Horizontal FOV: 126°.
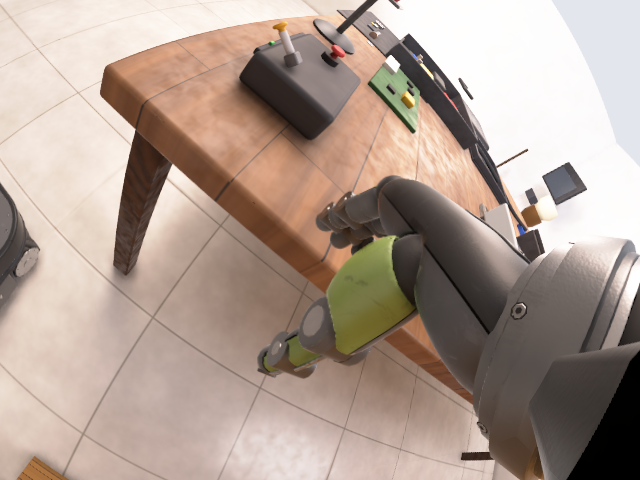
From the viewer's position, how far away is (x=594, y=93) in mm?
2334

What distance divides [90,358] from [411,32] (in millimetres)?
4197

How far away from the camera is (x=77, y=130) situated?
31.23 inches

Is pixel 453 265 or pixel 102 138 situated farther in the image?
pixel 102 138

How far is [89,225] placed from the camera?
0.75 metres

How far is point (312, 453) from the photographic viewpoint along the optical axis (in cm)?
93.6

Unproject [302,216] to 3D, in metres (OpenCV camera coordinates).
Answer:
(-0.020, -0.026, 0.323)

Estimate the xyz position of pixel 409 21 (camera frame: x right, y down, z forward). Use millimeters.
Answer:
(1128, -2754, 2822)

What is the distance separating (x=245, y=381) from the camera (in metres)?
0.92

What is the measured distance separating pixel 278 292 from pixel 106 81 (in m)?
1.01

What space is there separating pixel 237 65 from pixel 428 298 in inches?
16.38

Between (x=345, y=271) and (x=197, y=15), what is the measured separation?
231.0cm

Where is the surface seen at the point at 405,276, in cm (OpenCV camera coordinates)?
(2.6, 1.1, 8.5)

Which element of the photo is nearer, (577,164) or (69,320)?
(69,320)

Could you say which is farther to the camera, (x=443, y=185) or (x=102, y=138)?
(x=102, y=138)

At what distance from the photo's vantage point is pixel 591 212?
2556 mm

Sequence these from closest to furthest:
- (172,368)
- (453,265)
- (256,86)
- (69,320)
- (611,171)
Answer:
(453,265), (256,86), (69,320), (172,368), (611,171)

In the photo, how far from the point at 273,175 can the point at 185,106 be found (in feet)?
0.42

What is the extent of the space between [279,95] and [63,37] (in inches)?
61.72

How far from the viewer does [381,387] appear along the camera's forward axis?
130.9cm

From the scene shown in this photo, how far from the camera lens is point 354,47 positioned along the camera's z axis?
750 mm

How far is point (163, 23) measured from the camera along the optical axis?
1.27m

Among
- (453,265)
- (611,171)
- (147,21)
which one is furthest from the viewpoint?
(611,171)
